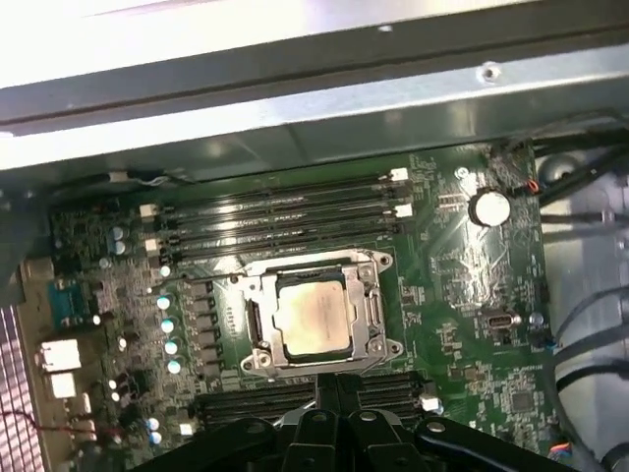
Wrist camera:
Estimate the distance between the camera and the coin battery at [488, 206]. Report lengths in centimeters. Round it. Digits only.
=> 23
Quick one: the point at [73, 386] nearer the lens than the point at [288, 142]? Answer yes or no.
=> No
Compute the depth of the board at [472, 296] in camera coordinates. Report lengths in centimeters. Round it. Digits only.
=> 24
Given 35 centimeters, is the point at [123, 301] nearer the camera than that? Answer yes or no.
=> Yes
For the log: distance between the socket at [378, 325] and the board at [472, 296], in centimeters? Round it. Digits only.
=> 6
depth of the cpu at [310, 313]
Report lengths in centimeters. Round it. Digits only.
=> 24
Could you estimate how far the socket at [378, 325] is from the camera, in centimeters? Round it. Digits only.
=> 24
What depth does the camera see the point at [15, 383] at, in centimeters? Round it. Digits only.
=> 21
